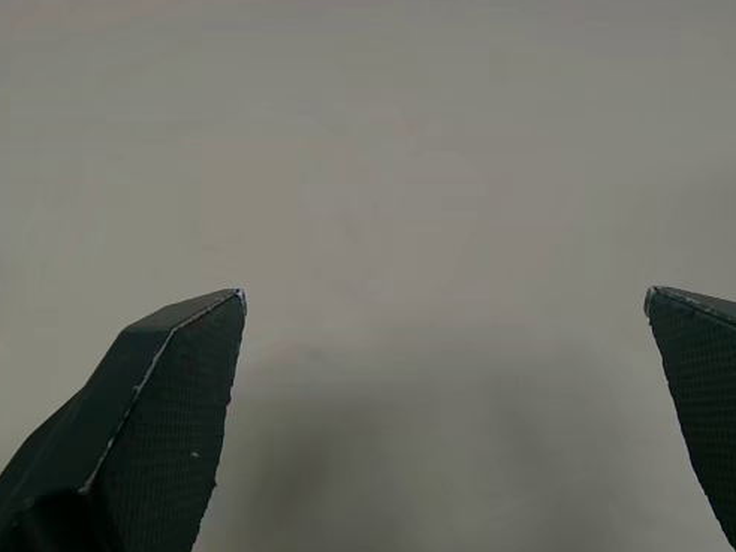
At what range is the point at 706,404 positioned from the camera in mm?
82

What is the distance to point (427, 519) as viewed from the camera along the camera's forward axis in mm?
108

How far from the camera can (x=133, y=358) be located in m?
0.071

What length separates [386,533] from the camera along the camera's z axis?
10.7 cm

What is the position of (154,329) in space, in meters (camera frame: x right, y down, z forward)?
(-0.027, 0.007, 0.077)

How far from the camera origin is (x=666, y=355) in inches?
3.69

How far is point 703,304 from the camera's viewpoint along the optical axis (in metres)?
0.086

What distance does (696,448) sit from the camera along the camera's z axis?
0.280ft

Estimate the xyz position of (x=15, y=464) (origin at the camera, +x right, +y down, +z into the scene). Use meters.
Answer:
(-0.036, 0.019, 0.062)

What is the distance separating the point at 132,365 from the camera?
2.76 inches

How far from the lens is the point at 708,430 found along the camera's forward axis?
3.23 inches

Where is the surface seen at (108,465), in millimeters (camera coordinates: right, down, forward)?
(-26, 19, 61)
